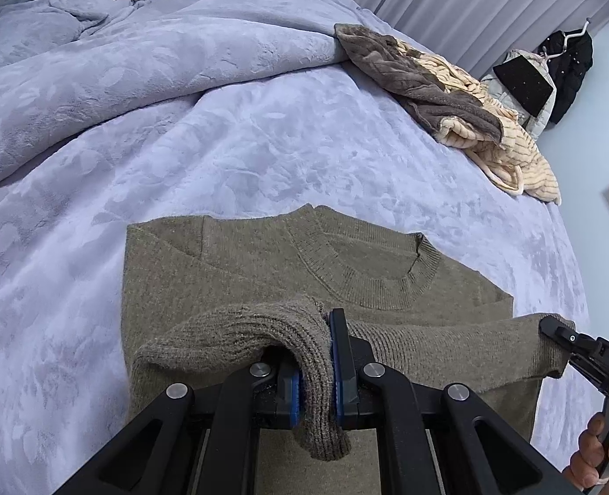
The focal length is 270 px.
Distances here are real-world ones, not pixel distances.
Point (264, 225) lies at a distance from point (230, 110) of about 16.7 centimetres.
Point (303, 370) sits 8.3 centimetres from the camera.
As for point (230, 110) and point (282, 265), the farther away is point (230, 110).
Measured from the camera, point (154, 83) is 22.5 centimetres away.
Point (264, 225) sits 23.4 centimetres from the camera.
